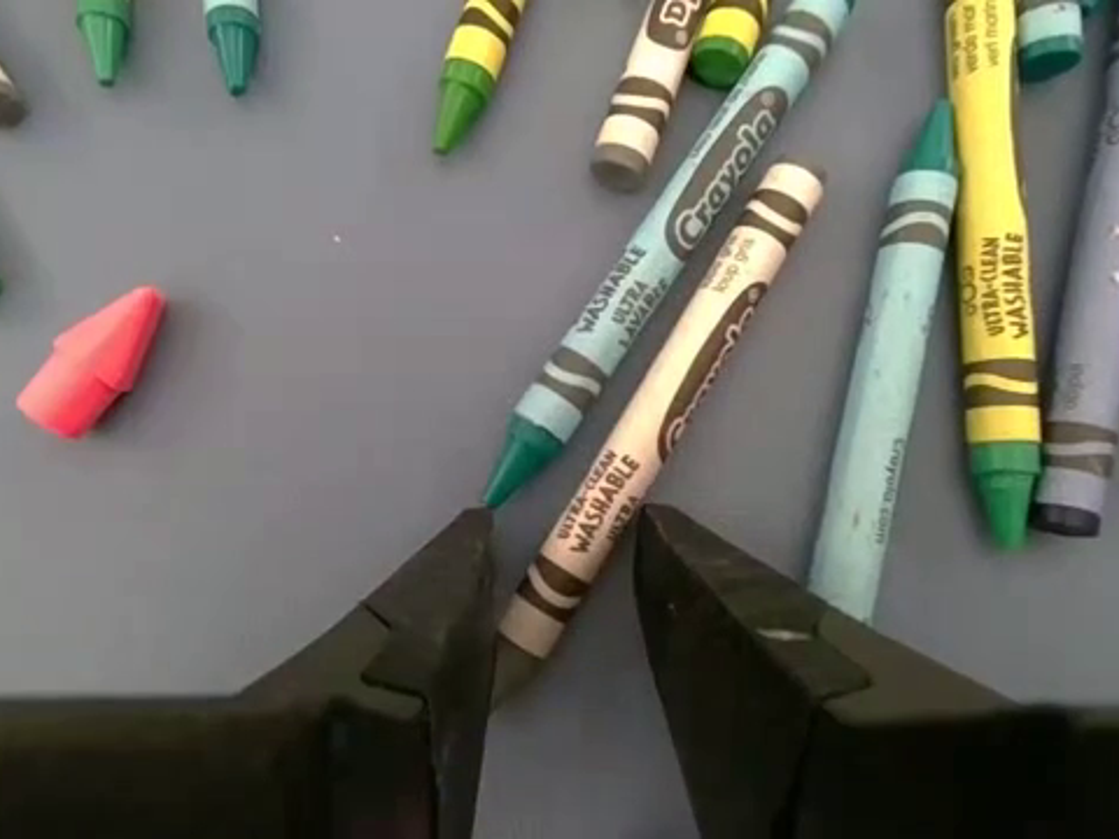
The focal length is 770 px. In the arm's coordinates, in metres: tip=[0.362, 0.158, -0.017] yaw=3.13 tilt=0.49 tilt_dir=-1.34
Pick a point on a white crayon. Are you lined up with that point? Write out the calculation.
White crayon: at (667, 399)
Spot straight below the gripper: (579, 543)
Gap right in the picture ~ 0.012 m
Gap up in the picture ~ 0.019 m
Picture right, in the arm's axes = (cos(yaw), sin(yaw)) = (cos(3.13), sin(3.13)) = (-1.000, 0.012)
Picture up, in the arm's axes = (-sin(yaw), cos(yaw)) = (-0.012, -1.000)
Move = gap right * picture right + gap up * picture up = 0.012 * (-1.000, 0.012) + 0.019 * (-0.012, -1.000) = (-0.012, -0.019) m
Target = tip + move = (0.362, 0.158) + (-0.012, -0.019) = (0.350, 0.139) m
Length of the move = sqrt((-0.012)**2 + (-0.019)**2) = 0.022 m
Lined up (within 0.02 m)? 0.022 >= 0.02, so no
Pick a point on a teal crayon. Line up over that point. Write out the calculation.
Teal crayon: at (658, 245)
Spot straight below the gripper: (579, 543)
Gap right in the picture ~ 0.012 m
Gap up in the picture ~ 0.040 m
Picture right, in the arm's axes = (cos(yaw), sin(yaw)) = (cos(3.13), sin(3.13)) = (-1.000, 0.012)
Picture up, in the arm's axes = (-sin(yaw), cos(yaw)) = (-0.012, -1.000)
Move = gap right * picture right + gap up * picture up = 0.012 * (-1.000, 0.012) + 0.040 * (-0.012, -1.000) = (-0.012, -0.040) m
Target = tip + move = (0.362, 0.158) + (-0.012, -0.040) = (0.350, 0.118) m
Length of the move = sqrt((-0.012)**2 + (-0.040)**2) = 0.042 m
Lined up already (within 0.02 m)? 0.042 >= 0.02, so no
